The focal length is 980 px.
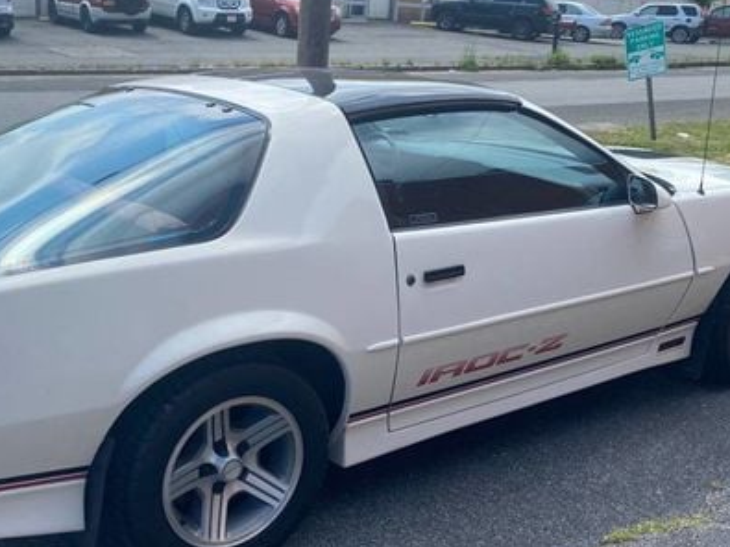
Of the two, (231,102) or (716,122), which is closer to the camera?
(231,102)

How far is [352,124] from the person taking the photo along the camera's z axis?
3.29 metres

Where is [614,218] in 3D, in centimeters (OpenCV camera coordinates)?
(96, -21, 391)

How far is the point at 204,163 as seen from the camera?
3.03 m

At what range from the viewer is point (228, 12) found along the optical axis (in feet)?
90.3

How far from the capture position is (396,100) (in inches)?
138

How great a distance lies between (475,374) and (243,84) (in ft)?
4.45

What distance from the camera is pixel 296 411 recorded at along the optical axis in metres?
2.98

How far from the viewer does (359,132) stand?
10.9 ft

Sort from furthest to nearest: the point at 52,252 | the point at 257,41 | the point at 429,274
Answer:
the point at 257,41
the point at 429,274
the point at 52,252

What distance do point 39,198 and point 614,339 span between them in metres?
2.34

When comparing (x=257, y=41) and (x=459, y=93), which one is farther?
(x=257, y=41)

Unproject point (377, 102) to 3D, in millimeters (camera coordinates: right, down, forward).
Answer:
(42, -590, 3435)

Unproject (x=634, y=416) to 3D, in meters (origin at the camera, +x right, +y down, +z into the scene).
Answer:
(1.15, 0.62, 4.28)

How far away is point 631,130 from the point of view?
13745 mm

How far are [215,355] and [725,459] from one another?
223cm

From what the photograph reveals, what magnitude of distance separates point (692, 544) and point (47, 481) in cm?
210

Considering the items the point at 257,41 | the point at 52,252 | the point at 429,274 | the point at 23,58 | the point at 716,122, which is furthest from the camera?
the point at 257,41

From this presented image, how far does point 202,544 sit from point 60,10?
28053mm

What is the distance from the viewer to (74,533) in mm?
2741

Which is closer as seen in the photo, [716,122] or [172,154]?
[172,154]

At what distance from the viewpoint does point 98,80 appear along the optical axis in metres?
17.6

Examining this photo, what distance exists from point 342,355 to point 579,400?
68.8 inches
